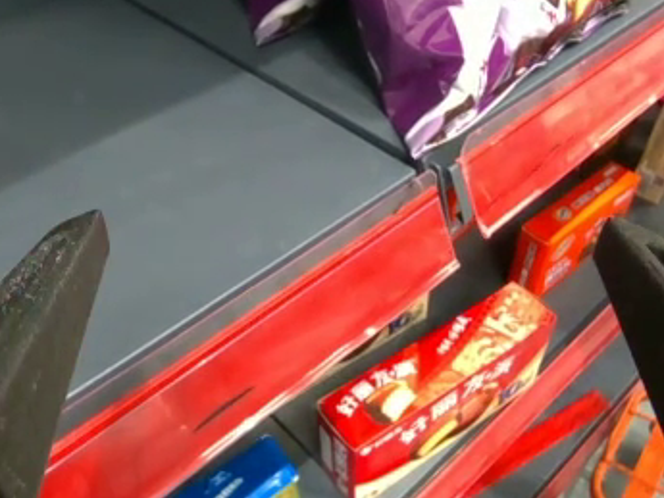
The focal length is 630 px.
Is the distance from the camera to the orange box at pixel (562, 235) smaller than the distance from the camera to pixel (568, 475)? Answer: Yes
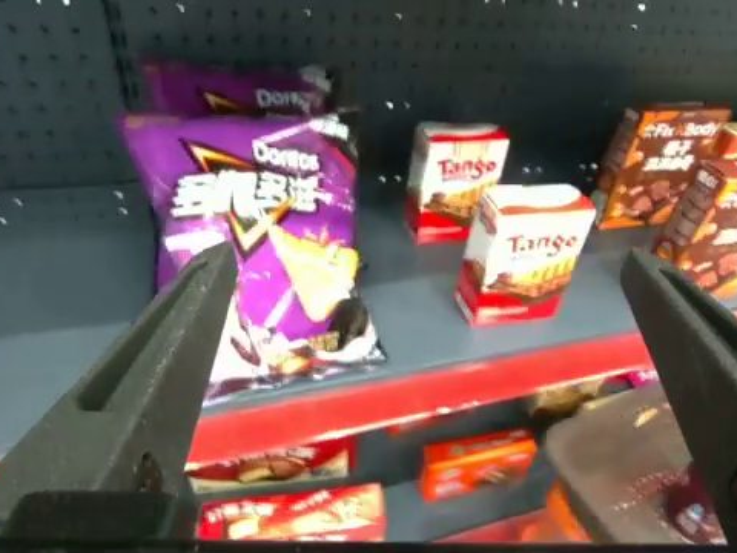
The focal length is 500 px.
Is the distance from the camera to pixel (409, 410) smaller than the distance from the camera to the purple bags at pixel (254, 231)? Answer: No
